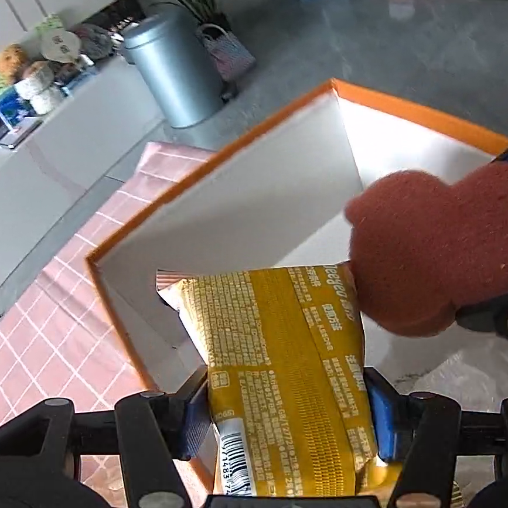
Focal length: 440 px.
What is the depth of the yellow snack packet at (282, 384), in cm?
12.5
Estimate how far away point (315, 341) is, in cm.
13.1
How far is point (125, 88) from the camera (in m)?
1.385
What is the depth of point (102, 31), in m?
1.400
